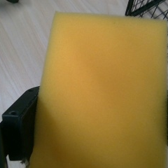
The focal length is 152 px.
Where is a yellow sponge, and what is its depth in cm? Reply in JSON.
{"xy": [102, 94], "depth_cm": 8.0}
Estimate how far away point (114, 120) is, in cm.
7.7
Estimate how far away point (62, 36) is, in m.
0.087
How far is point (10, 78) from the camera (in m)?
0.192
